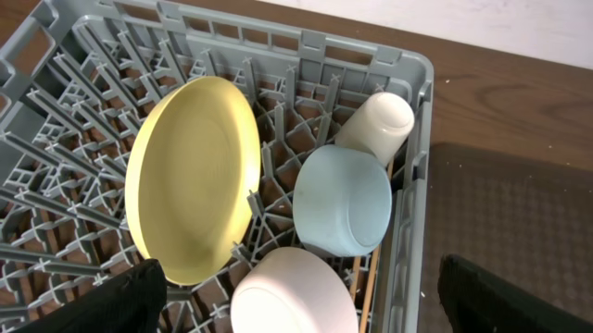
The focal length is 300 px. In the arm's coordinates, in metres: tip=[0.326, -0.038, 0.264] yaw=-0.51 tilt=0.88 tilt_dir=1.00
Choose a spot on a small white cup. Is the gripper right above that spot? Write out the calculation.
Small white cup: pixel (291, 296)
Where the gripper would land: (281, 289)
Error right in the picture: about 0.008 m
Error up in the picture: about -0.006 m
Picture right, in the arm's axes = (cos(yaw), sin(yaw)) = (cos(-0.51), sin(-0.51)) = (0.873, -0.488)
Picture up, in the arm's axes = (-sin(yaw), cos(yaw)) = (0.488, 0.873)
Move = error right * picture right + error up * picture up = 0.008 * (0.873, -0.488) + (-0.006) * (0.488, 0.873) = (0.004, -0.009) m
Goal = tip + move = (0.326, -0.038) + (0.004, -0.009) = (0.330, -0.047) m
Length of the move = sqrt(0.004^2 + (-0.009)^2) = 0.010 m
Lined up (within 0.02 m)? 0.010 < 0.02, so yes
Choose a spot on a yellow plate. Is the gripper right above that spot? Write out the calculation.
Yellow plate: pixel (192, 176)
Where the gripper would land: (281, 289)
Error right in the picture: about -0.085 m
Error up in the picture: about 0.095 m
Picture right, in the arm's axes = (cos(yaw), sin(yaw)) = (cos(-0.51), sin(-0.51)) = (0.873, -0.488)
Picture up, in the arm's axes = (-sin(yaw), cos(yaw)) = (0.488, 0.873)
Move = error right * picture right + error up * picture up = -0.085 * (0.873, -0.488) + 0.095 * (0.488, 0.873) = (-0.028, 0.124) m
Goal = tip + move = (0.326, -0.038) + (-0.028, 0.124) = (0.298, 0.086) m
Length of the move = sqrt((-0.028)^2 + 0.124^2) = 0.127 m
Lined up (within 0.02 m)? 0.127 >= 0.02, so no
